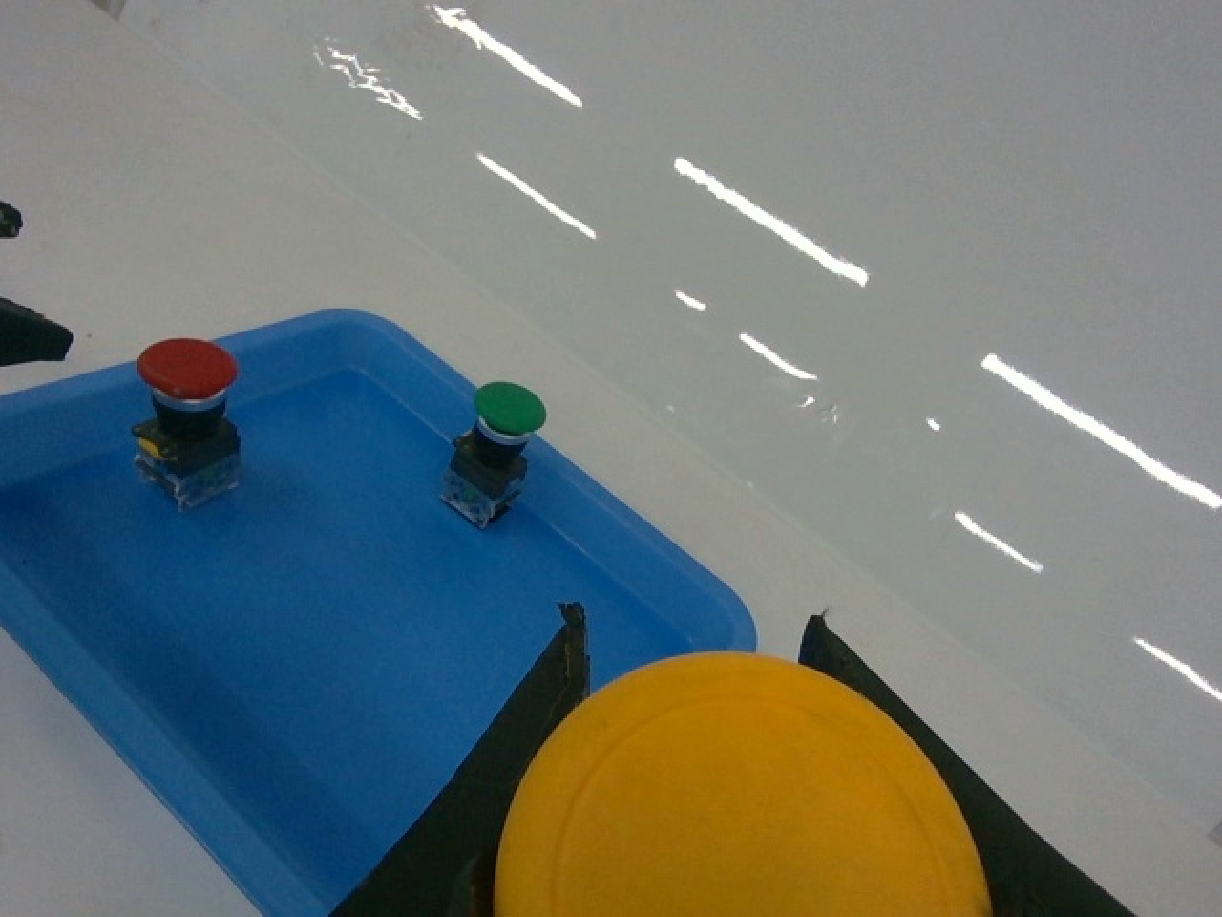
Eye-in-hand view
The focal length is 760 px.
Question: Is the width of the green button at column 510, row 409 smaller than 8cm?
Answer: yes

Question: Does the red button at column 184, row 367 need to be pushed right or left to be horizontally centred in the photo?
Answer: right

Question: Which way does the yellow cap at column 718, row 784 have to go in the picture to reach the red button at column 184, row 367? Up or down?
Answer: up

Question: To bring the yellow cap at column 718, row 784 to the red button at column 184, row 367, should the robot move it toward the left or the right side of the image?
Answer: left

Question: I need the red button at column 184, row 367 at the green button at column 510, row 409. Do I move it left or right in the picture?
Answer: right

